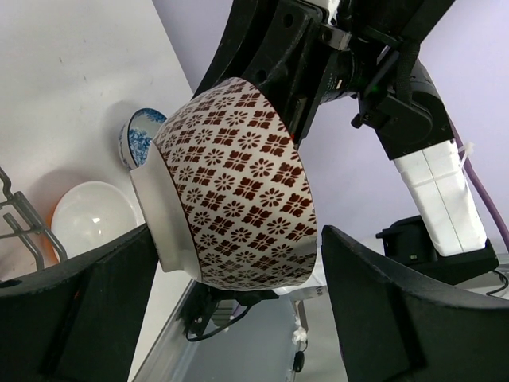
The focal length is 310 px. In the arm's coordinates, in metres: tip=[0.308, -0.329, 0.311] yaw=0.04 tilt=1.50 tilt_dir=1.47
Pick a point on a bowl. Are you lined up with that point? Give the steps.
Bowl: at (238, 183)
Going straight down, the gripper lands: left of the image
Error right in the image ≈ -0.034 m, after correcting for the viewing angle (in raw pixels, the point is right of the landing spot)
Error up in the image ≈ 0.003 m
Image right, in the arm's axes = (cos(yaw), sin(yaw)) = (cos(0.04), sin(0.04)) = (0.999, 0.040)
Image up, in the arm's axes = (-sin(yaw), cos(yaw)) = (-0.040, 0.999)
Move = error right × image right + error up × image up = -0.034 × (0.999, 0.040) + 0.003 × (-0.040, 0.999) = (-0.034, 0.002) m
New position = tip + move = (0.308, -0.329) + (-0.034, 0.002) = (0.274, -0.327) m
Distance to move = √((-0.034)² + 0.002²) = 0.034 m
Lined up (within 0.02 m)? 0.034 ≥ 0.02, so no
